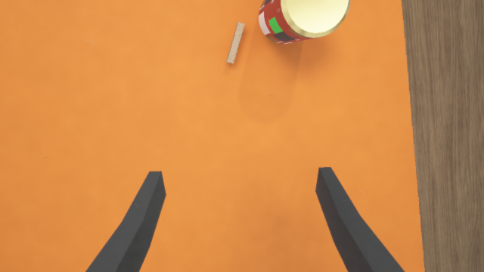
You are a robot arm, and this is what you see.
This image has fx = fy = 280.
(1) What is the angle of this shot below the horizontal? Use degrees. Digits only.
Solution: 73
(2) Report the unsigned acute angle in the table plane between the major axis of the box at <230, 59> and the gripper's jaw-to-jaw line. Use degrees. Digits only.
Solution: 72
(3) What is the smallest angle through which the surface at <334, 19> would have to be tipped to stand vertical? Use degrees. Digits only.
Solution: 88
